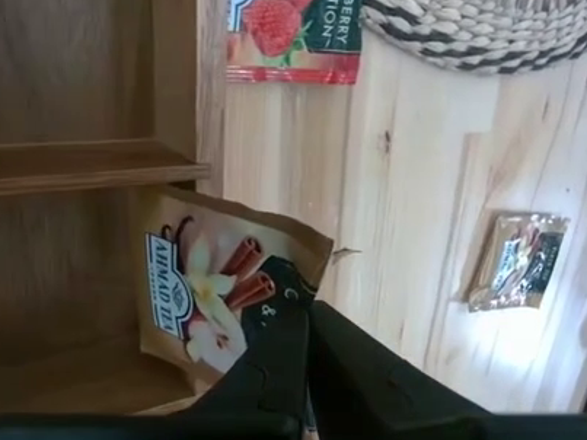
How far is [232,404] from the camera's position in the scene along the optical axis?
6.0cm

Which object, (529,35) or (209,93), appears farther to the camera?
(529,35)

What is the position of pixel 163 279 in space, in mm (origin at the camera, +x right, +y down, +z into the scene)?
(-37, 17, 133)

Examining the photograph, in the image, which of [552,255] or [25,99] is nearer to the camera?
[25,99]

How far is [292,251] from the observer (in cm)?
10.5

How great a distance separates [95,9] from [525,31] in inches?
7.94

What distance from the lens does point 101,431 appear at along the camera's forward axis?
1.35 inches

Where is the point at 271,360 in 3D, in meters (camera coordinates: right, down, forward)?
(-0.004, 0.022, 0.074)

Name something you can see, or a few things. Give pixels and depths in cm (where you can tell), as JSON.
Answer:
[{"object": "beige tea packet", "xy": [207, 297], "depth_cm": 12.3}, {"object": "wooden tray", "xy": [41, 159]}]

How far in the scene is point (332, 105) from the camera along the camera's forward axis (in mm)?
199

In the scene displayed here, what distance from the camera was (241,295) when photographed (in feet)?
0.379

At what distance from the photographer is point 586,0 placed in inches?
10.13

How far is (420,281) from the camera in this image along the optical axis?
0.271 metres

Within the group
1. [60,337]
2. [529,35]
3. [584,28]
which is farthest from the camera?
[584,28]

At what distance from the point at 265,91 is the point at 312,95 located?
0.021 metres

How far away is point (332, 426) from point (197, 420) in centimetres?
5.0

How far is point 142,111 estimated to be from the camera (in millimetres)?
152
